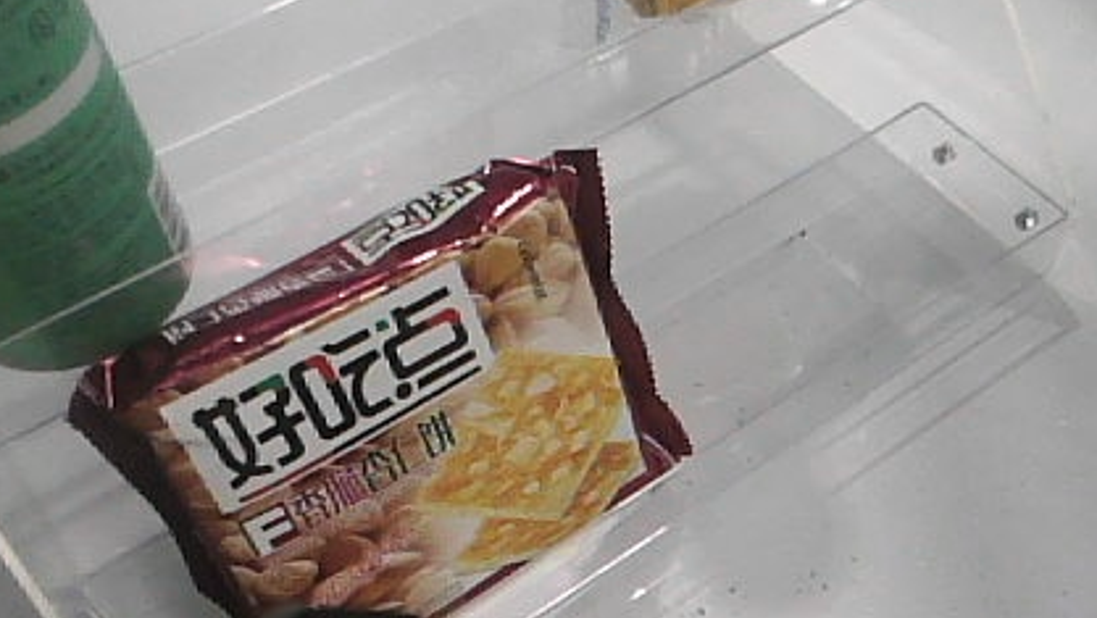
### Planning a pinch grasp: is the red snack packet at 390,419 narrower than the 11cm finger gap?
no

### Looking at this photo, what's the depth of the red snack packet at 390,419 (cm)? Reply in plain English.
From where the picture was taken, the red snack packet at 390,419 is about 34.0cm away.

